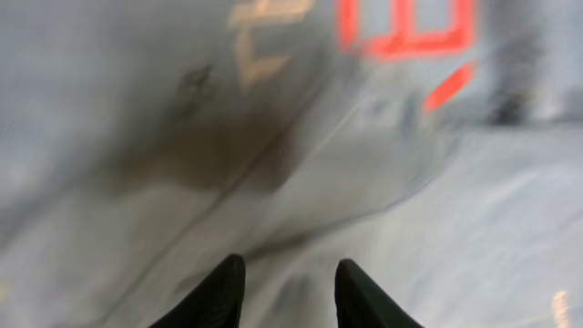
Q1. distance from camera to the point at (181, 120) (m)? Return JSON.
A1. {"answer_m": 0.132}

Q2. What depth does the camera see the point at (252, 92) at (m)? Return JSON.
A2. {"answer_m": 0.130}

Q3. How far away does the orange letters near (406, 36) sit from the point where this was shot (m)? Return JSON.
A3. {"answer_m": 0.128}

Q4. What's the camera's distance to the point at (383, 178) (m)? Return JSON.
A4. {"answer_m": 0.144}

Q5. Say the depth of the point at (369, 114). Give it in m. Return JSON.
A5. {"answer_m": 0.136}

Q6. Please tell me the depth of the point at (328, 56) as seen from the camera. Give it in m. Return JSON.
A6. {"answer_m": 0.128}

Q7. At what distance from the camera does the point at (268, 262) appear (m)? Return JSON.
A7. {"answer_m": 0.154}

Q8. In the actual world, the point at (369, 114) is how far from the orange letters near (406, 36) (m)? Return JSON.
A8. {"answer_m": 0.036}

